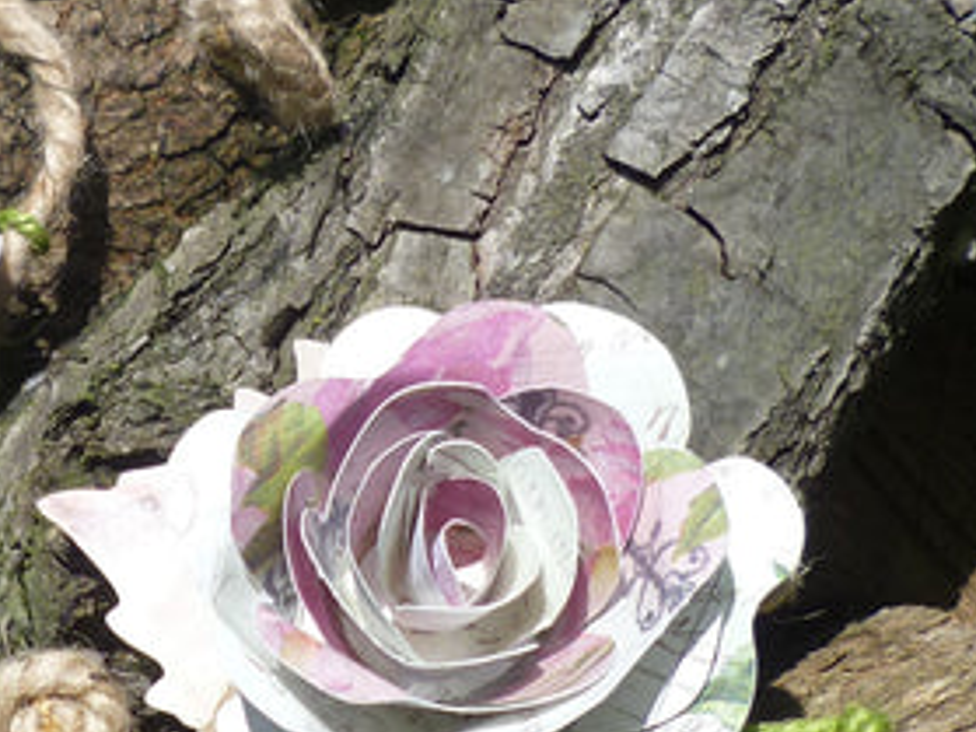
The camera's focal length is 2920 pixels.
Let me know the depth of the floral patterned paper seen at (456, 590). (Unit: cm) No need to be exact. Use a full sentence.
From the lens, the floral patterned paper seen at (456, 590) is about 40 centimetres away.

